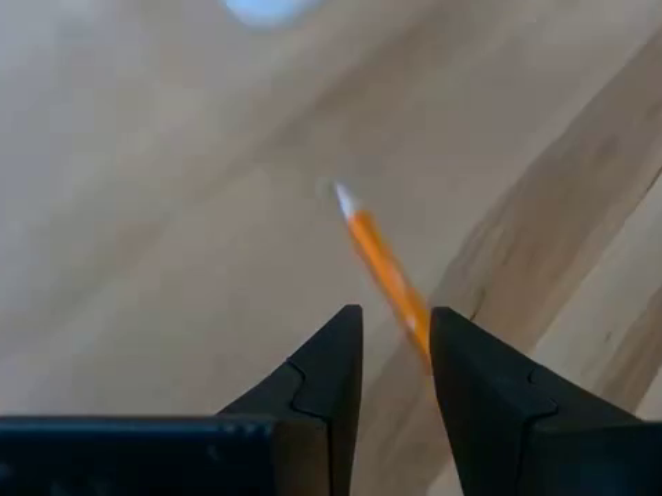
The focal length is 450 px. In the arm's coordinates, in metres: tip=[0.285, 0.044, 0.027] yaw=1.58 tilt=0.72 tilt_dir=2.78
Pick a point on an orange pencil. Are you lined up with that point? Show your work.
Orange pencil: at (380, 270)
Going straight down, the gripper lands at: (364, 344)
Offset right in the image ≈ 0.005 m
Offset up in the image ≈ 0.024 m
Image right, in the arm's axes = (cos(yaw), sin(yaw)) = (cos(1.58), sin(1.58)) = (-0.009, 1.000)
Image up, in the arm's axes = (-sin(yaw), cos(yaw)) = (-1.000, -0.009)
Move = offset right * image right + offset up * image up = 0.005 * (-0.009, 1.000) + 0.024 * (-1.000, -0.009) = (-0.024, 0.005) m
Target = tip + move = (0.285, 0.044) + (-0.024, 0.005) = (0.261, 0.049) m
Distance to move = sqrt((-0.024)^2 + 0.005^2) = 0.025 m
Lined up (within 0.02 m)? 0.025 >= 0.02, so no
